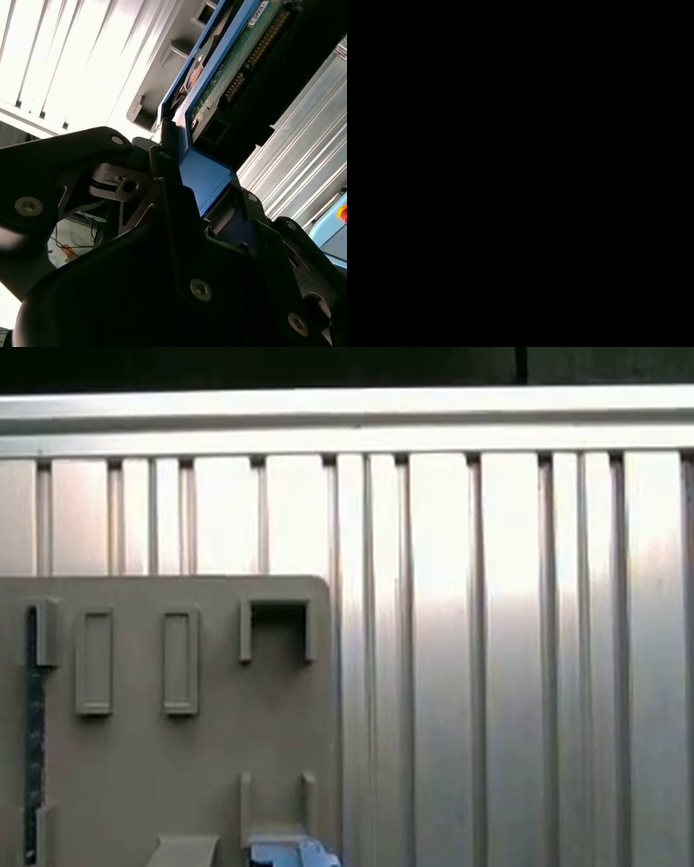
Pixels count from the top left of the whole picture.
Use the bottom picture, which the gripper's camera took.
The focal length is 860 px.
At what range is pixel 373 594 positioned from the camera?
477 millimetres

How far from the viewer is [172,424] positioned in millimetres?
475

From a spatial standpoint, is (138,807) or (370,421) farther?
(370,421)

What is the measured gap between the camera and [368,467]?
1.589 ft

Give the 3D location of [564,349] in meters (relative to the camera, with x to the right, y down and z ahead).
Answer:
(0.319, -0.378, 1.340)

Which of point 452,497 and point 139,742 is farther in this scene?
point 452,497

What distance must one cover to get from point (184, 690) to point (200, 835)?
79 mm

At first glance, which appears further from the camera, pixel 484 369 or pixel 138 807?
pixel 484 369

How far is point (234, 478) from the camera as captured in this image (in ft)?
1.560

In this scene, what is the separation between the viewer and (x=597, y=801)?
0.478 m

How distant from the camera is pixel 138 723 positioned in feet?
1.469

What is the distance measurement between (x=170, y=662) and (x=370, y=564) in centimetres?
12.1

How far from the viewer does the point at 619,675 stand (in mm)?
485

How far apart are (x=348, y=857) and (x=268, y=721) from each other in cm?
8.7

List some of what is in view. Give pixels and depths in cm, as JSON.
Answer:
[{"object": "grey plate", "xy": [141, 712], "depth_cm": 44.8}]

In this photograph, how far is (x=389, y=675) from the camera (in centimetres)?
47.4

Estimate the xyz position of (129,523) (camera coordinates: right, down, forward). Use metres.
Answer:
(-0.120, -0.046, 0.467)

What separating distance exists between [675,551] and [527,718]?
12.3 centimetres
